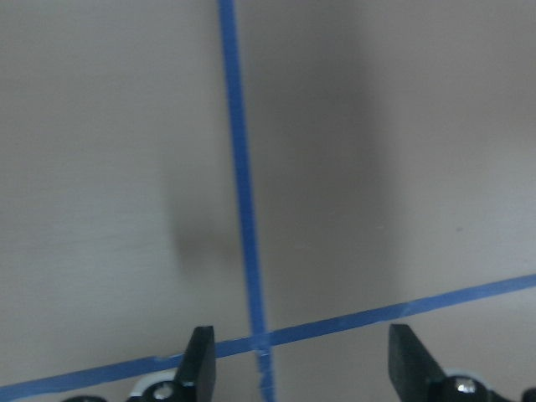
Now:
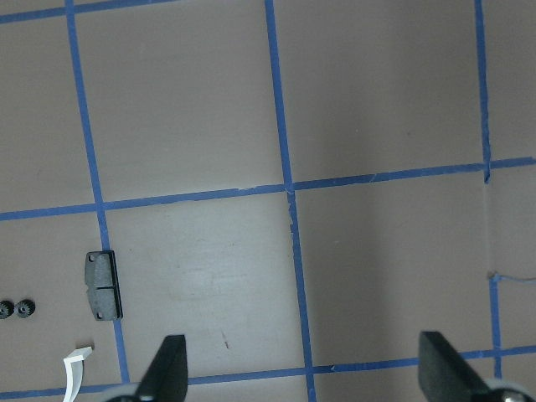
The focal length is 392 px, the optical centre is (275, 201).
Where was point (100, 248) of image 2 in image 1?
out of view
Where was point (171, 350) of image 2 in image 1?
on the gripper
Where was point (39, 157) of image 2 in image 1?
out of view
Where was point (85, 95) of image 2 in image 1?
out of view
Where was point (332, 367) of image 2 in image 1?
out of view
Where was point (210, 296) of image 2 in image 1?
out of view
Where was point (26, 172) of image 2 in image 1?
out of view
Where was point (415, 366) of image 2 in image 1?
out of view
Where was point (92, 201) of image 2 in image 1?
out of view
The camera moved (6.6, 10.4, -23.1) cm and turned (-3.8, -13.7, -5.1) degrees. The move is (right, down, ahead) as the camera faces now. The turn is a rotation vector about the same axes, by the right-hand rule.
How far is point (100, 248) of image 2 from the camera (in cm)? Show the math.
Match in image 1: out of view, so can't triangulate
Depth ≈ 49.8 cm
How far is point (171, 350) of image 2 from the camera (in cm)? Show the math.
Match in image 1: it moves with the camera, so can't triangulate
Depth ≈ 13.3 cm
